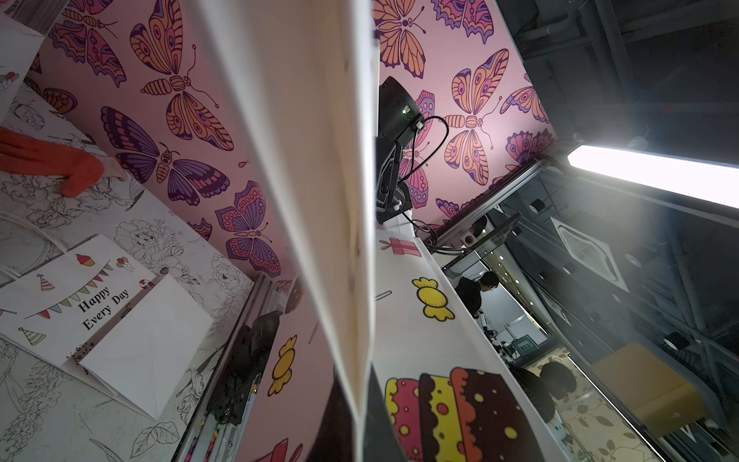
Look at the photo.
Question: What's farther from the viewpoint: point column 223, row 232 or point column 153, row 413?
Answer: point column 223, row 232

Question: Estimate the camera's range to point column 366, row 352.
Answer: 3 inches

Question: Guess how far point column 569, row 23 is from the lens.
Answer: 68 inches

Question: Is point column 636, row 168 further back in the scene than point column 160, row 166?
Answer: nope

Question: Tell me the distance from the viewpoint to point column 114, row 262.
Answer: 19 inches

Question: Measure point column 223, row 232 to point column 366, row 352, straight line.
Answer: 31 inches

